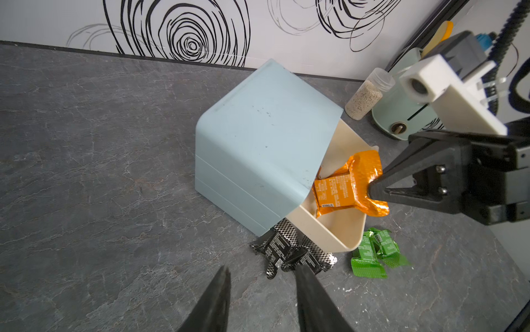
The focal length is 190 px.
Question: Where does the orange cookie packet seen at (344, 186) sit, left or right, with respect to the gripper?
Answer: right

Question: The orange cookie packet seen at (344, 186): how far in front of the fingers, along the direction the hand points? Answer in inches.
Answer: 4.5 inches

